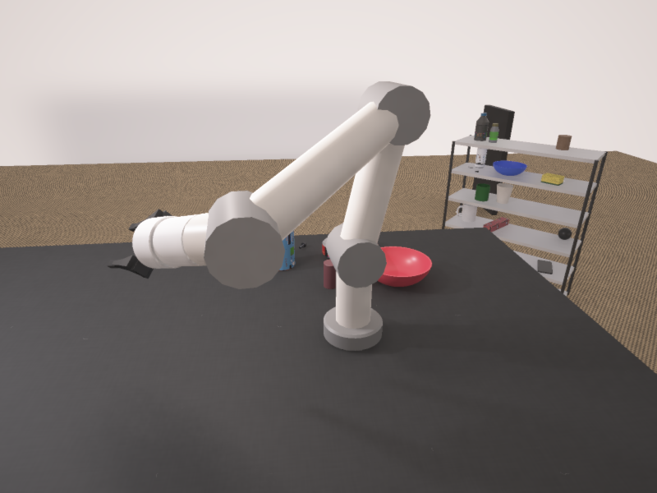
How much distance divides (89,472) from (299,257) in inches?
26.37

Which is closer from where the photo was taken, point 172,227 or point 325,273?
point 172,227

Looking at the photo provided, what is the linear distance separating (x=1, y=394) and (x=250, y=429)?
41.1cm

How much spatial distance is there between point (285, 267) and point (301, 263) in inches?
2.34

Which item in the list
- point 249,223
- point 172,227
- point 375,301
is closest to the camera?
point 249,223

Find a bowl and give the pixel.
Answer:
[404, 266]

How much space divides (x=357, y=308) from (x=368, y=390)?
0.143 m

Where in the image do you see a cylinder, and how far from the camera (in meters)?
[329, 274], 0.963 meters

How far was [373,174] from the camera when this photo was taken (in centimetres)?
67.2

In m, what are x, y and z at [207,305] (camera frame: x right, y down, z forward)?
(-0.258, 0.125, 0.918)

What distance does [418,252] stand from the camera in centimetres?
104.5

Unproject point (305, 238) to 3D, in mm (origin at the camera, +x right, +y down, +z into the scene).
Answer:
(-65, -22, 1239)

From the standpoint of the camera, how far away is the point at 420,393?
68.3 cm

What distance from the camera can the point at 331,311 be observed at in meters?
0.833

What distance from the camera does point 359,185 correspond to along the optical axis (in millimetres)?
689

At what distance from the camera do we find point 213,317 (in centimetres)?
87.6

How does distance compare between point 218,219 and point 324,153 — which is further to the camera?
point 324,153

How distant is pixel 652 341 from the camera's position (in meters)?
2.062

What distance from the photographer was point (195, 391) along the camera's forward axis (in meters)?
0.688
